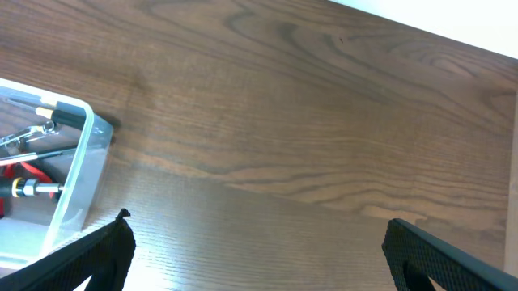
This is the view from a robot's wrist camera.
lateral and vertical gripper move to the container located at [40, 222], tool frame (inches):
left by 12, down by 7
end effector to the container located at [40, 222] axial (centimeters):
21
